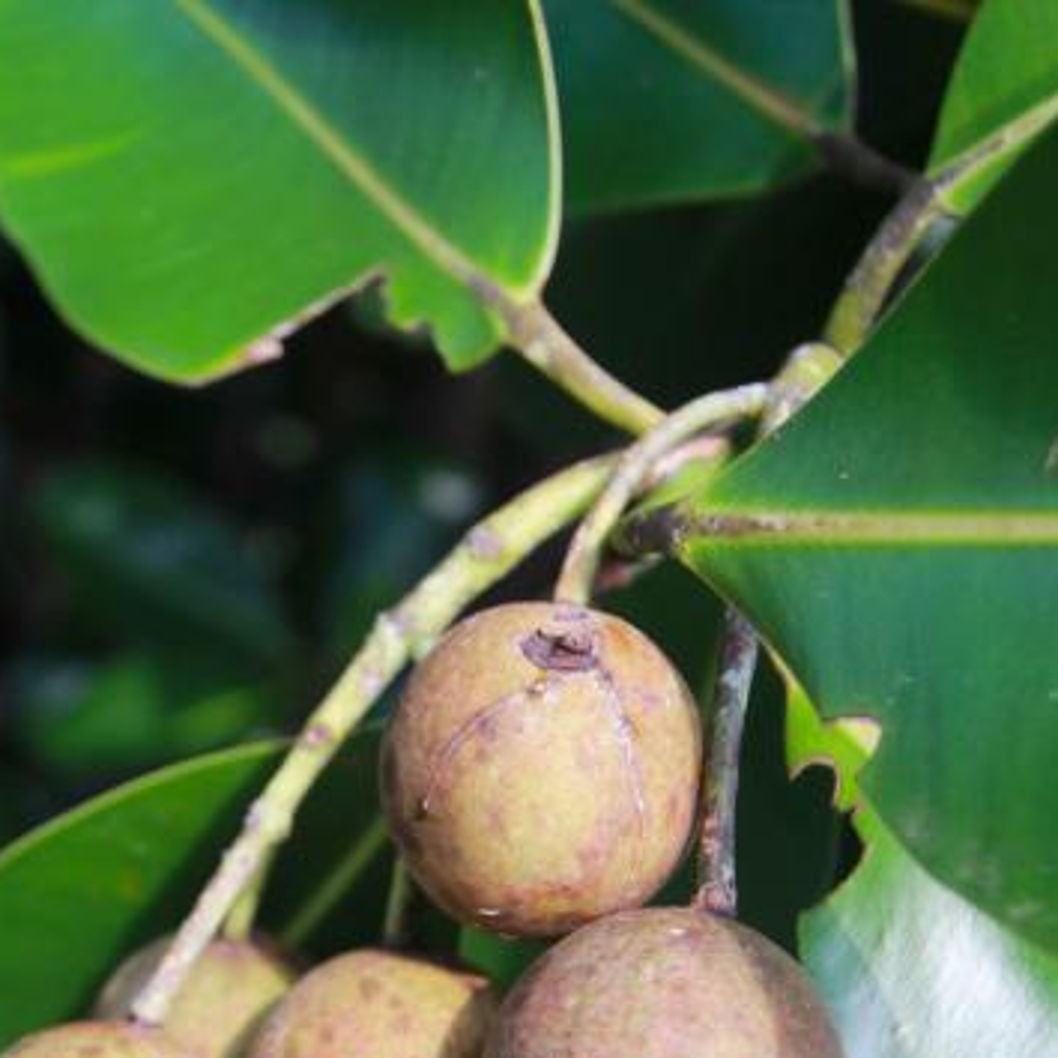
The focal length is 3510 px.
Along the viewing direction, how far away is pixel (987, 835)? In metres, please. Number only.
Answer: 0.283
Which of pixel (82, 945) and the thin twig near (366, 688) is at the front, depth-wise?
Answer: thin twig near (366, 688)
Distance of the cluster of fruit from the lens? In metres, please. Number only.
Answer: 0.316
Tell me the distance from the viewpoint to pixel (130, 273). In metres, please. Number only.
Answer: 0.369
